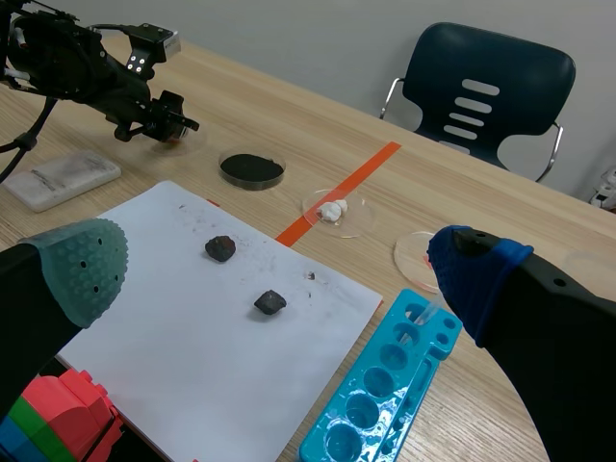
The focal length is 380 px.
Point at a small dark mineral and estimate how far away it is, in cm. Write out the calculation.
Position in the image: (270, 302)
Endpoints: (262, 311), (279, 295)
Size in the image = sqrt((279 - 262)**2 + (311 - 295)**2) = 23 px
True size ~ 2.1 cm
Depth = focal length * true size / size in the image = 380 * 2.1 / 23 = 34.7 cm
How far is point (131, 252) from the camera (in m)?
0.379
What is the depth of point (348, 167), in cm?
55.8
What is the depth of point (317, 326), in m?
0.346
